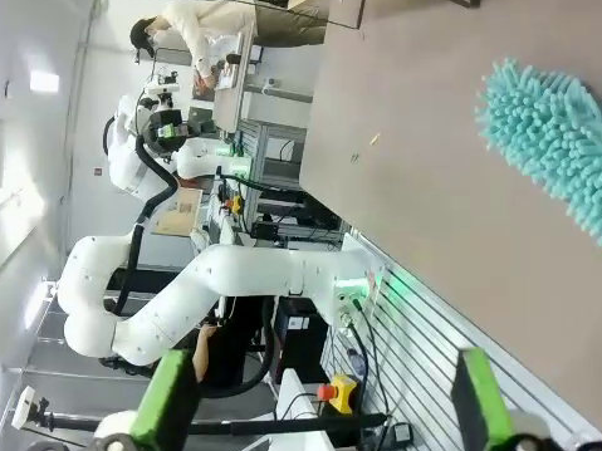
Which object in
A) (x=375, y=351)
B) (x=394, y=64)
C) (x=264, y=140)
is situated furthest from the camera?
(x=264, y=140)

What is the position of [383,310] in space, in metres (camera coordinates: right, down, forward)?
(0.184, 0.189, 0.982)

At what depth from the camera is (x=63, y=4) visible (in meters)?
4.213

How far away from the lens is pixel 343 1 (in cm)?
99.7

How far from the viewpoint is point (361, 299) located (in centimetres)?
102.8

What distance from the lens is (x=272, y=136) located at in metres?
2.400

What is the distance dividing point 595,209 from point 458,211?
0.227 m

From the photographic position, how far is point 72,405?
3.361 m

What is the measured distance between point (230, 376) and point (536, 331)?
2.720 meters

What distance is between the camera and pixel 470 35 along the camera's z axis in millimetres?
554

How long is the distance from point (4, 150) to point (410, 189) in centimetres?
379.5

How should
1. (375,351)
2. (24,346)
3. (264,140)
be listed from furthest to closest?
(24,346) > (264,140) > (375,351)

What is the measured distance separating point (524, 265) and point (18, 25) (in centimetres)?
420.3

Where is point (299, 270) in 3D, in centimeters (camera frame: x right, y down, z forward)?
(-0.3, 10.1, 100.8)

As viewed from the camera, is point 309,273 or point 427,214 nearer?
point 427,214

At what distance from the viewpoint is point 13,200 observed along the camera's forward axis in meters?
3.612

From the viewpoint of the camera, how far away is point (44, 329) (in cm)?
431.1

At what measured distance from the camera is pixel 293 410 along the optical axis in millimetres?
1136

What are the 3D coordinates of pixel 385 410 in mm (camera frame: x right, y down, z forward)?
(185, 404, 928)

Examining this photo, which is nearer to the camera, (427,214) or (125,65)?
(427,214)

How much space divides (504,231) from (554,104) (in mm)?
157

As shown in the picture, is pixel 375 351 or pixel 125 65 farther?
pixel 125 65

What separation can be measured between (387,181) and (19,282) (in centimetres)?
448.4
